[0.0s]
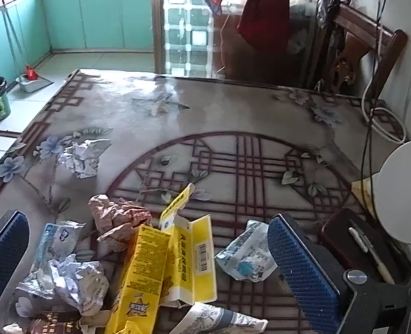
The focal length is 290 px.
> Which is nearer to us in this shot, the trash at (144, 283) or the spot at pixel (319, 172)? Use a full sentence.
Comparing the trash at (144, 283) with the spot at pixel (319, 172), the nearer to the camera is the trash at (144, 283).
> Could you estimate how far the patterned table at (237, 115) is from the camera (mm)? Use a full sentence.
The estimated depth of the patterned table at (237, 115) from the camera is 602 millimetres.
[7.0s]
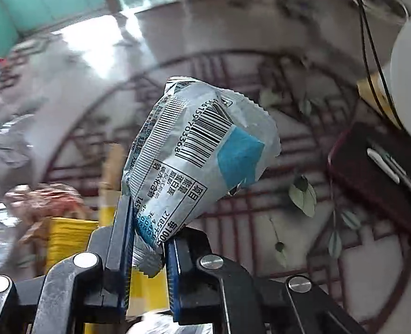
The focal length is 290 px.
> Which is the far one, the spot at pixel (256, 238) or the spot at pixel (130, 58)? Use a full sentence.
Of the spot at pixel (256, 238) and the spot at pixel (130, 58), the one sitting further away is the spot at pixel (130, 58).
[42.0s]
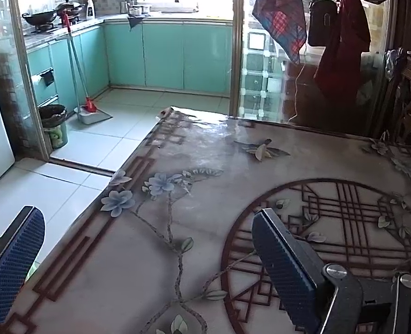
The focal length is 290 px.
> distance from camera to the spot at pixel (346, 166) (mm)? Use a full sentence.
The spot at pixel (346, 166) lies at roughly 602 millimetres from the camera.
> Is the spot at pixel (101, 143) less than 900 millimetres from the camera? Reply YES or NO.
NO
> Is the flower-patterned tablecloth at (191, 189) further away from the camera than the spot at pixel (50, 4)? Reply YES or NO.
NO
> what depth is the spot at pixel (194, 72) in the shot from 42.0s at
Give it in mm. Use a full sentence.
The image puts the spot at pixel (194, 72) in the shot from 42.0s at a depth of 2665 millimetres.
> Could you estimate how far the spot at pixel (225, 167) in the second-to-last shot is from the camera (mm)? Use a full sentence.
The spot at pixel (225, 167) in the second-to-last shot sits 98 millimetres from the camera.
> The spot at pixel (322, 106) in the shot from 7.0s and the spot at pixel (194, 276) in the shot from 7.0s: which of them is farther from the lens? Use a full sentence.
Given the spot at pixel (322, 106) in the shot from 7.0s and the spot at pixel (194, 276) in the shot from 7.0s, the farther one from the lens is the spot at pixel (322, 106) in the shot from 7.0s.
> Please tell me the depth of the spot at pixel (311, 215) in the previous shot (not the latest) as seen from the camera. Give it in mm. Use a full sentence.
The distance from the camera to the spot at pixel (311, 215) in the previous shot (not the latest) comes out to 259 millimetres.
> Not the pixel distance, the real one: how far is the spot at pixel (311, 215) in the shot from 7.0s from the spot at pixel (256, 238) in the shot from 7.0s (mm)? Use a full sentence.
The actual distance between the spot at pixel (311, 215) in the shot from 7.0s and the spot at pixel (256, 238) in the shot from 7.0s is close to 56 millimetres.
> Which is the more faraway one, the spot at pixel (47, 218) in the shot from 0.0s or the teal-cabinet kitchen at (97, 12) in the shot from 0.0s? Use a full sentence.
Looking at the spot at pixel (47, 218) in the shot from 0.0s and the teal-cabinet kitchen at (97, 12) in the shot from 0.0s, the one further back is the teal-cabinet kitchen at (97, 12) in the shot from 0.0s.
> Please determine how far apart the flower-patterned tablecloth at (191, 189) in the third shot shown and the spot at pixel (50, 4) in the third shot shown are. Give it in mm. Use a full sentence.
distance from the flower-patterned tablecloth at (191, 189) in the third shot shown to the spot at pixel (50, 4) in the third shot shown is roughly 2844 millimetres
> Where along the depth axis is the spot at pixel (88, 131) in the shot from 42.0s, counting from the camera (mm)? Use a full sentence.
In camera coordinates, the spot at pixel (88, 131) in the shot from 42.0s has a depth of 2128 millimetres.
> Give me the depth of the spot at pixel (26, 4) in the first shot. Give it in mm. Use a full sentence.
The spot at pixel (26, 4) in the first shot appears at a camera distance of 1893 millimetres.
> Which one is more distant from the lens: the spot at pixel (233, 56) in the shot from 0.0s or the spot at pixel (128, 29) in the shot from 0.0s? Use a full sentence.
Between the spot at pixel (233, 56) in the shot from 0.0s and the spot at pixel (128, 29) in the shot from 0.0s, the greater distance from the camera belongs to the spot at pixel (128, 29) in the shot from 0.0s.
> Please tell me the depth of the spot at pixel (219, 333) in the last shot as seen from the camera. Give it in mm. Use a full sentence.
Relative to the camera, the spot at pixel (219, 333) in the last shot sits at a depth of 310 millimetres.
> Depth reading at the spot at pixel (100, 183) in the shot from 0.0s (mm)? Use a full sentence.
The distance from the camera to the spot at pixel (100, 183) in the shot from 0.0s is 437 millimetres.
